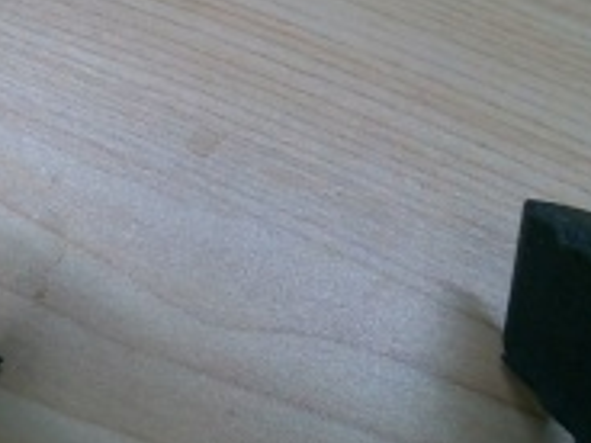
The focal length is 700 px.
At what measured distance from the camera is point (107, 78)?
0.401ft

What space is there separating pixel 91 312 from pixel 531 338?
0.06m

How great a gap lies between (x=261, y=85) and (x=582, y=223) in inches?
2.41

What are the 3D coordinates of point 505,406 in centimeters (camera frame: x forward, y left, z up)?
(10.5, -2.9, -2.6)

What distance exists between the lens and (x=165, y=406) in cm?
9.8

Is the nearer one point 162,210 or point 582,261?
point 582,261

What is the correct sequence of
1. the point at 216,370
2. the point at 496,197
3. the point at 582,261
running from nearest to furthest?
the point at 582,261 → the point at 216,370 → the point at 496,197

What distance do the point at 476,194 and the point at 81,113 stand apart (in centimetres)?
6.8

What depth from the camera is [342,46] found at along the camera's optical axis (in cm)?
13.2

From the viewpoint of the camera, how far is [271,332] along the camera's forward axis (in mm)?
105

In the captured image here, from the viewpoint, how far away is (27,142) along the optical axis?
4.49 inches

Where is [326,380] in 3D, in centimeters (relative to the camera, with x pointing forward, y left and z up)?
(10.3, -0.4, -2.3)

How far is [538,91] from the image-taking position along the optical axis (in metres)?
0.13

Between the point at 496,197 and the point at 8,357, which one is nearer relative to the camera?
the point at 8,357

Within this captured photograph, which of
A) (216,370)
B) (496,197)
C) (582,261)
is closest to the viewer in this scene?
(582,261)

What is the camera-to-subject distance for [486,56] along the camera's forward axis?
0.444 ft

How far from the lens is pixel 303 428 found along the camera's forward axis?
0.326 ft

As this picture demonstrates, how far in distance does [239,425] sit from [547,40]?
0.09 metres

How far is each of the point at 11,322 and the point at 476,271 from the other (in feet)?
0.24

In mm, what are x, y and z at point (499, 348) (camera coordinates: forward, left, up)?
(109, -29, -18)

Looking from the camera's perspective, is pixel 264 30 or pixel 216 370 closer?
pixel 216 370

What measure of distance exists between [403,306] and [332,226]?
0.02 meters

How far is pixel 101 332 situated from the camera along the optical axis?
101 millimetres
